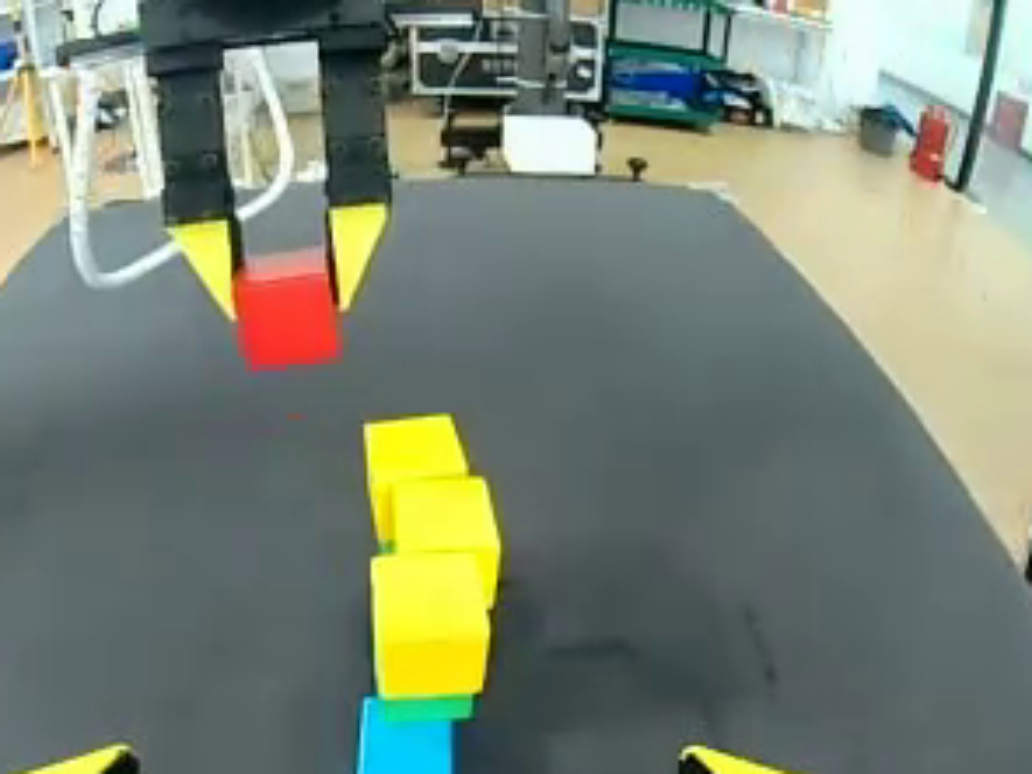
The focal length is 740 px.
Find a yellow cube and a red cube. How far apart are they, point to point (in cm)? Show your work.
Yellow cube: at (432, 621), depth ~ 19.3 cm
Red cube: at (285, 295), depth ~ 22.5 cm
Difference in the image plane ~ 10.7 cm
Depth difference = 22.5 - 19.3 = 3.2 cm
Distance = sqrt(difference in the image plane**2 + depth difference**2) = sqrt(10.7**2 + 3.2**2) = 11.2 cm
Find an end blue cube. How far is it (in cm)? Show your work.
Location: (400, 754)
Opposite edges: (358, 754), (453, 754)
Apparent span = 453 - 358 = 95 px
Actual span ~ 3.0 cm
Depth = focal length * actual span / apparent span = 740 * 3.0 / 95 = 23.4 cm
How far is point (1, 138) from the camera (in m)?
3.43
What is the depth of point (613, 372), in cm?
43.4
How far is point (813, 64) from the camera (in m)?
3.60
